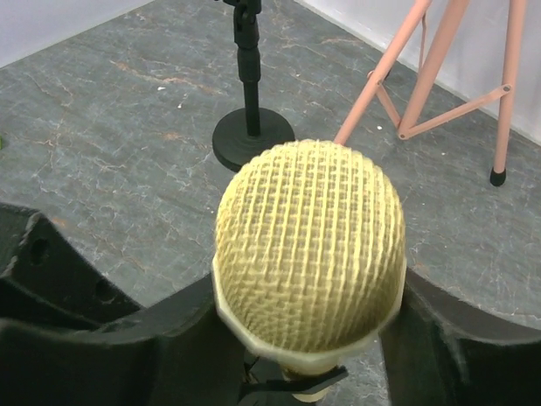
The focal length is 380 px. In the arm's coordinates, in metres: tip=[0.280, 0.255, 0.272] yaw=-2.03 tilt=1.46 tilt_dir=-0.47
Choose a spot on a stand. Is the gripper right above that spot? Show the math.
Stand: pixel (252, 129)
Going straight down, the gripper lands at: (312, 253)
Offset right in the image ≈ -0.058 m
Offset up in the image ≈ 0.284 m
Image right, in the arm's axes = (cos(yaw), sin(yaw)) = (cos(-2.03), sin(-2.03)) = (-0.443, -0.896)
Image up, in the arm's axes = (-sin(yaw), cos(yaw)) = (0.896, -0.443)
Move = offset right · image right + offset up · image up = -0.058 · (-0.443, -0.896) + 0.284 · (0.896, -0.443) = (0.280, -0.074) m
Target = tip + move = (0.280, 0.255) + (0.280, -0.074) = (0.560, 0.181) m
Distance to move = √(0.280² + (-0.074)²) = 0.290 m
Lined up (within 0.02 m)? 0.290 ≥ 0.02, so no
